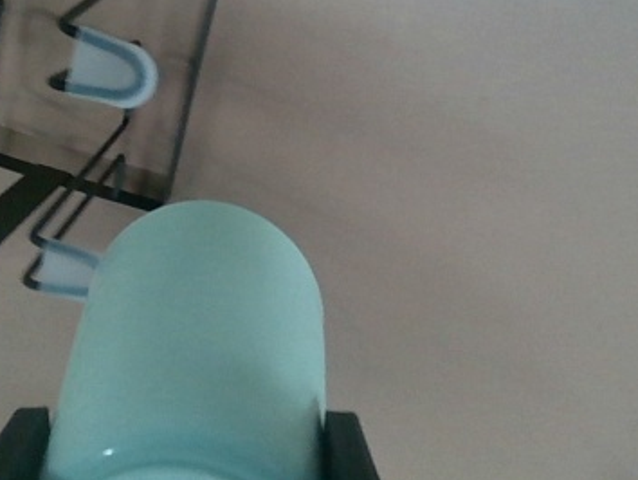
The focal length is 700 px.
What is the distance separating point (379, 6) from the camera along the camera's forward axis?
1.077 ft

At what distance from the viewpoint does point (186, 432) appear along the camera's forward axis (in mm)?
128

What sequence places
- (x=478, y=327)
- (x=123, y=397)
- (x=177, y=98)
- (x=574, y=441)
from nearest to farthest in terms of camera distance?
(x=123, y=397), (x=177, y=98), (x=478, y=327), (x=574, y=441)

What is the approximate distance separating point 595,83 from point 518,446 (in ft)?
0.721

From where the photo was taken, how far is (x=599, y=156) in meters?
0.359

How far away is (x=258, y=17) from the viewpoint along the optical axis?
332 mm

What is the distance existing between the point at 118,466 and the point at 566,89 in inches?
11.46

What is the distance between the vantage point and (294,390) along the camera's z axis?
0.151 meters

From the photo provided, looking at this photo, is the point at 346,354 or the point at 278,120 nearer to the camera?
the point at 278,120

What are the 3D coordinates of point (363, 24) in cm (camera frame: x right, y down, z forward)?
(2.1, -10.3, 33.2)

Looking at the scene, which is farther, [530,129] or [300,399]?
[530,129]

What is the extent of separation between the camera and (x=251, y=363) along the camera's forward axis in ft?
0.484

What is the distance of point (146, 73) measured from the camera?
19.7cm

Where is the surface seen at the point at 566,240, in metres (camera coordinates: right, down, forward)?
(0.127, 0.000, 0.379)

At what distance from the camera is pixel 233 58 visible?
1.118 ft

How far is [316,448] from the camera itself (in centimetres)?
14.4

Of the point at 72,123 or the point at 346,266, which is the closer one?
the point at 72,123

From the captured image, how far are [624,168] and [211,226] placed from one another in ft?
0.823

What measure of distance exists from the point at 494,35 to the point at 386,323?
0.547ft

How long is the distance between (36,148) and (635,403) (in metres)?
0.365

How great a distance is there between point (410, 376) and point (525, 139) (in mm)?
152

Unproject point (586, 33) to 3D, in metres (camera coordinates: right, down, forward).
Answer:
(0.123, -0.096, 0.332)

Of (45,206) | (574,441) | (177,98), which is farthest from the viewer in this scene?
(574,441)
